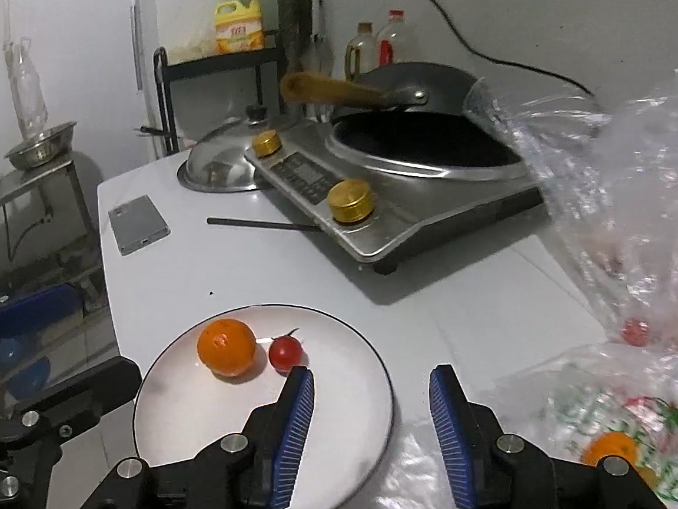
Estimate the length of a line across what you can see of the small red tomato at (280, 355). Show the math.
True span ≈ 2.7 cm
Opposite edges: (269, 362), (301, 345)
Apparent span = √((301 - 269)² + (362 - 345)²) = 36 px
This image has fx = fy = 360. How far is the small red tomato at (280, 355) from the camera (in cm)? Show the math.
Distance from the camera = focal length · true span / apparent span = 360 · 2.7 / 36 = 27.0 cm
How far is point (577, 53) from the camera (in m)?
0.450
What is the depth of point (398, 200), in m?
0.330
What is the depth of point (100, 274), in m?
1.290
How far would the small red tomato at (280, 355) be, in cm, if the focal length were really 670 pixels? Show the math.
Distance from the camera = focal length · true span / apparent span = 670 · 2.7 / 36 = 50.3 cm
